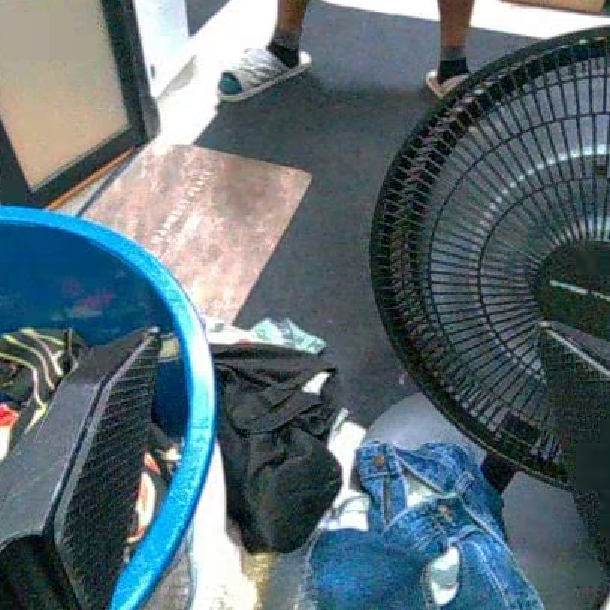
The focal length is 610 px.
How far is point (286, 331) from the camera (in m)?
0.954
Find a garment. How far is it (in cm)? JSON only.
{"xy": [376, 582], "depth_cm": 63.4}
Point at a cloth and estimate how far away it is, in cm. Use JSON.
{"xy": [283, 476], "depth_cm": 55.1}
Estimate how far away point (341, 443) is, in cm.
84.2
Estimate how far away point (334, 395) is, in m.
0.647
